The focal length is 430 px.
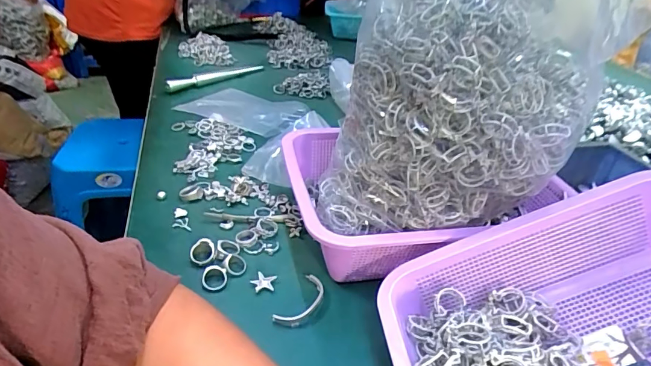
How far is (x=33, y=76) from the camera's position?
5.276 ft

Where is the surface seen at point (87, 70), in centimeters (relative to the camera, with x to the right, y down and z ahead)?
(-135.4, -63.8, 245.6)

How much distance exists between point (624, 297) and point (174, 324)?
1.133ft

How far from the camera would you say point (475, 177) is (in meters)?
0.354

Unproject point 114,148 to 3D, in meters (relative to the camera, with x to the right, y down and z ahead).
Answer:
(-0.548, -0.090, 1.122)

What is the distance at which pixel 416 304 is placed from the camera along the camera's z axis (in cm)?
36.6

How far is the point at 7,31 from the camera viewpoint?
211.2cm

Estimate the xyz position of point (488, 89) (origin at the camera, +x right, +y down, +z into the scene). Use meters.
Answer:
(0.122, -0.070, 0.324)

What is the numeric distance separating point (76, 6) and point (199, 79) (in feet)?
1.762

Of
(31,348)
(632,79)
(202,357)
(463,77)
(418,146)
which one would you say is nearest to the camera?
(31,348)

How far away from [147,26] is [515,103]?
1.001 meters

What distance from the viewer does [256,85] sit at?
2.743ft

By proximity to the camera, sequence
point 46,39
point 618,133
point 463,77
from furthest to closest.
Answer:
1. point 46,39
2. point 618,133
3. point 463,77

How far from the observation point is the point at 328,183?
0.447 m

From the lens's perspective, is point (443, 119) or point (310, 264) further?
point (310, 264)

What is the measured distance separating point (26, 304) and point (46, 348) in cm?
2.4

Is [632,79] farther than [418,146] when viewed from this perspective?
Yes

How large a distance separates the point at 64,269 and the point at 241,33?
0.936 metres

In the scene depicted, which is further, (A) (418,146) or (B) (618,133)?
(B) (618,133)

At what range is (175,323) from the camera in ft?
0.887

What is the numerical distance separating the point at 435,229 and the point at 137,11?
3.117 feet

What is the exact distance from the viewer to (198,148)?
60.7 cm

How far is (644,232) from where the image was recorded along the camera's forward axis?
361 millimetres
